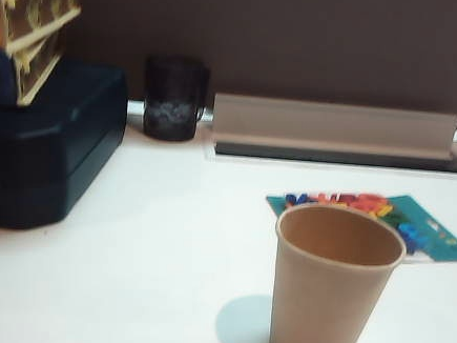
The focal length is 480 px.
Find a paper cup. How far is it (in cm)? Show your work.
Pixel: (325, 271)
Opposite edges: (277, 263), (369, 314)
Apparent size = sqrt((369 - 277)**2 + (314 - 263)**2) = 105 px
Actual size ~ 6.2 cm
Distance from the camera = focal length * actual size / apparent size = 480 * 6.2 / 105 = 28.3 cm
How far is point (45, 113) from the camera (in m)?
0.422
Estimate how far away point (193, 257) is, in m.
0.413
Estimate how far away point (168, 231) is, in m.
0.445
